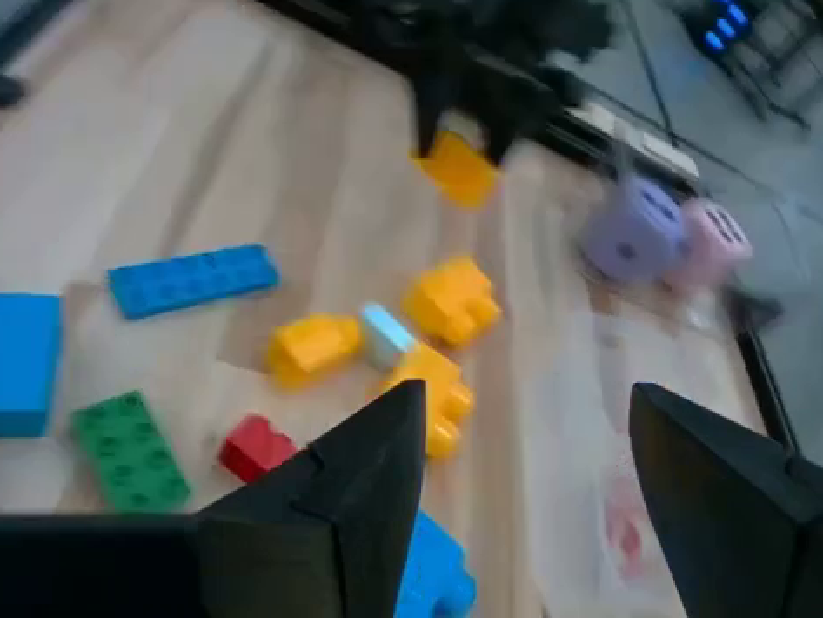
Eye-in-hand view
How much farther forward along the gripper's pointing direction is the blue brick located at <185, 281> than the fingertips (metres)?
0.236 metres
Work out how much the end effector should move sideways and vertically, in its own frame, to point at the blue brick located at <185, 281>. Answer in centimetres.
left: 19.1 centimetres and down: 5.2 centimetres
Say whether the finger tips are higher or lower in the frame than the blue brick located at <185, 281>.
lower
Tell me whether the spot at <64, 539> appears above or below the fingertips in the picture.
below
